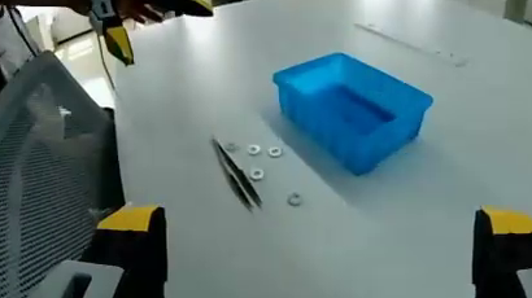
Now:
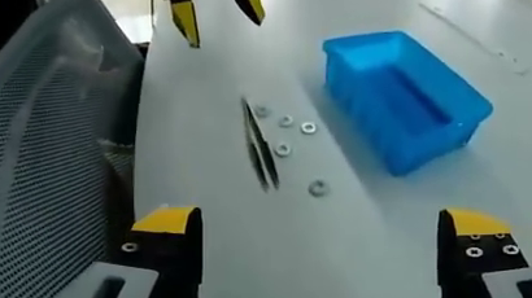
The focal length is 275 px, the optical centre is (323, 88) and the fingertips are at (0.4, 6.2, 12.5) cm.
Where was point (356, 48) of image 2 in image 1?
[302, 75]
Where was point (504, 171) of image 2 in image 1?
[458, 152]
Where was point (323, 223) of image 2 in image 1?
[305, 227]
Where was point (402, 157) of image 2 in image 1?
[361, 159]
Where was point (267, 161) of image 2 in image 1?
[246, 187]
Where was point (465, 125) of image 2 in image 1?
[411, 120]
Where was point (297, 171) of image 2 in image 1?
[273, 189]
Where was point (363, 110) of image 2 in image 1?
[319, 127]
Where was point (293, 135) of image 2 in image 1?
[263, 160]
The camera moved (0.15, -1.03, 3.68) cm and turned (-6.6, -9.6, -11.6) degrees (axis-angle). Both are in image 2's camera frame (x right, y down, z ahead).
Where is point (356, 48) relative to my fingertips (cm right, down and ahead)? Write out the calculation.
Match in image 1: (302, 75)
Lens distortion: small
Without the rotation = (302, 75) rotated by (6.6, 9.6, 11.6) degrees = (354, 44)
Disparity in y = 44 - 48 = -4 px, too small to triangulate
Depth ~ 32.6 cm
Right of the camera = (x - centre x) * depth / focal length = (356 - 323) * 32.6 / 275 = 3.9 cm
Down from the camera = (y - centre y) * depth / focal length = (48 - 88) * 32.6 / 275 = -4.7 cm
Offset = (right, down, depth) - fingertips = (3.9, -4.7, 32.6) - (0.4, 6.2, 12.5) = (3.5, -10.9, 20.1) cm
Between the fingers? no
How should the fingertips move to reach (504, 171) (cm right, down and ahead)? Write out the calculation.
Match in image 1: (458, 152)
Lens distortion: too large to triangulate
Depth ~ 23.9 cm
Right of the camera ~ 19.3 cm
Down from the camera ~ 8.9 cm
Offset = (right, down, depth) - fingertips = (19.3, 8.9, 23.9) - (0.4, 6.2, 12.5) = (18.9, 2.7, 11.4) cm
Between the fingers? no
